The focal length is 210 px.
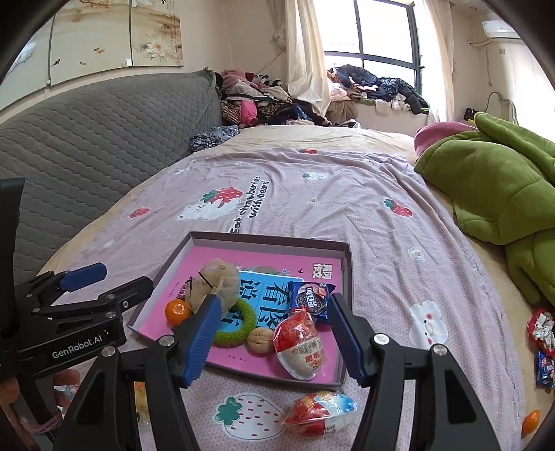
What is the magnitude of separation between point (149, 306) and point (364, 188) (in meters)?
0.546

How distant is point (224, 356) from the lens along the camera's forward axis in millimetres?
235

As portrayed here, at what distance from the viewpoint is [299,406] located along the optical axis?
0.152 metres

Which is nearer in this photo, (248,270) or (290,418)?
(290,418)

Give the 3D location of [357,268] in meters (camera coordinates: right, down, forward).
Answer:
(0.133, 0.042, 0.328)

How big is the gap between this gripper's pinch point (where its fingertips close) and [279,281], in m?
0.198

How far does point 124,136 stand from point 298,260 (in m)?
0.946

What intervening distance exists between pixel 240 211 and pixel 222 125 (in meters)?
1.373

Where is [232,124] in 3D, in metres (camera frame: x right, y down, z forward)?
(-0.343, -0.946, 1.486)

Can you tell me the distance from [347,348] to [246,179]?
0.599m

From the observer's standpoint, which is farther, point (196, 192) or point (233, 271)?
point (196, 192)

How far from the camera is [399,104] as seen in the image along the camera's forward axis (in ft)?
5.996

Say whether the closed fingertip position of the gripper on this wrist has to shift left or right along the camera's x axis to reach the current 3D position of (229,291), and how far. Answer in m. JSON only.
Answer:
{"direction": "left", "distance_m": 0.058}

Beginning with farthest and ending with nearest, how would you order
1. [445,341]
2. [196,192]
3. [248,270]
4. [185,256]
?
1. [196,192]
2. [185,256]
3. [248,270]
4. [445,341]

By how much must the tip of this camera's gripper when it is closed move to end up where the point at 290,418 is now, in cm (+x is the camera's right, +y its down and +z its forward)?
(1.2, 12.0, 1.3)

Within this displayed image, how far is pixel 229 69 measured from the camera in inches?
58.28

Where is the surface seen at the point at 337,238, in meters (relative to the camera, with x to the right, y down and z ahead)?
(0.117, -0.009, 0.390)

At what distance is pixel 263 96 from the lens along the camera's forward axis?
5.088ft

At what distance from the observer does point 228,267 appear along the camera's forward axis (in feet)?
0.886

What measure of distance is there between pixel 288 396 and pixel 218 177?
24.88 inches

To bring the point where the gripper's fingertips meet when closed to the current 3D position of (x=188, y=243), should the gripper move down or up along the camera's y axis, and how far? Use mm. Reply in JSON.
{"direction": "up", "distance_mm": 35}

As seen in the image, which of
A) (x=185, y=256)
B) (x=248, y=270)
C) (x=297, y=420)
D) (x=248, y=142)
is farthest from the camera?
(x=248, y=142)

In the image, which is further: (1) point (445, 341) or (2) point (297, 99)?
(2) point (297, 99)

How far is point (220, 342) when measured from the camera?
240 millimetres

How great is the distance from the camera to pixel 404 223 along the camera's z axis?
1.288ft

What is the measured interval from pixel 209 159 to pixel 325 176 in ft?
1.710

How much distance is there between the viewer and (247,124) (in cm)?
149.9
